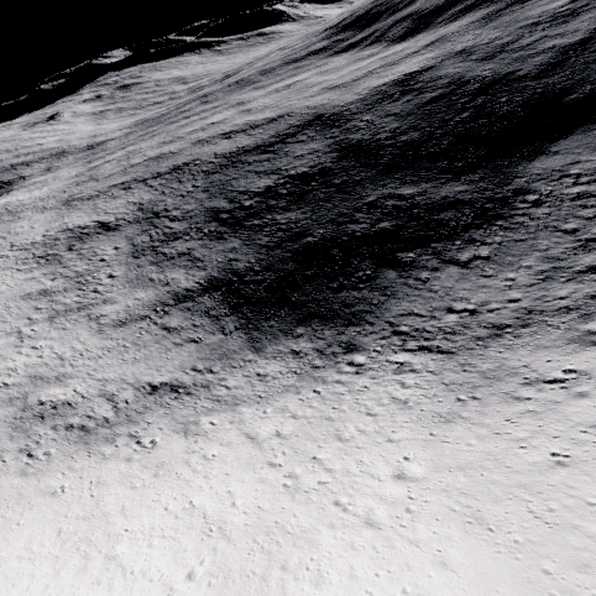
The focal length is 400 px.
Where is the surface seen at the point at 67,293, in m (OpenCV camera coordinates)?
(-28.07, -0.47, 51.53)

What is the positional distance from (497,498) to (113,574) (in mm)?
18823

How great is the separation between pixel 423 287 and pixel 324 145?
3950 cm

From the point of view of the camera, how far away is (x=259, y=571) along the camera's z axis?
683 inches

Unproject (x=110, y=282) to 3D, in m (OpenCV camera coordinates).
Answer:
(-23.15, -1.88, 51.96)

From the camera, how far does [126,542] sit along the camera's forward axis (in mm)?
22149

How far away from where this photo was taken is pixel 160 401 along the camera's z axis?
34.7 m

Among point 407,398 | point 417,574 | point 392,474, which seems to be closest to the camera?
point 417,574

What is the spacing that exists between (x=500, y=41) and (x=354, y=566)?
80838mm

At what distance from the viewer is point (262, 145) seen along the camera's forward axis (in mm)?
75443

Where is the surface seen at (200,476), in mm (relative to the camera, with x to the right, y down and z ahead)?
(-6101, 11469, 25741)

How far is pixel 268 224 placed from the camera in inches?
2092

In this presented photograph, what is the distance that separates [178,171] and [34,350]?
47.0 m

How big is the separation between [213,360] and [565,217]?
33.7 metres

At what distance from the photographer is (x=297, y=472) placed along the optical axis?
75.7 feet

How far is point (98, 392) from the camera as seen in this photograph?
3638cm

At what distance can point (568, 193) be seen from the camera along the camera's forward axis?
33.8 metres

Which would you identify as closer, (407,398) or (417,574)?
(417,574)

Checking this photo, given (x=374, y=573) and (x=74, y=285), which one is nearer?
(x=374, y=573)

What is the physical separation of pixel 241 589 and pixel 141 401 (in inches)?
850

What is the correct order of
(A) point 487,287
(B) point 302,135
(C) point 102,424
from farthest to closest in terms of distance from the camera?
(B) point 302,135, (C) point 102,424, (A) point 487,287

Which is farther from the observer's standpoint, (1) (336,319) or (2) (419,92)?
(2) (419,92)

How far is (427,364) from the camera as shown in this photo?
27.8 metres
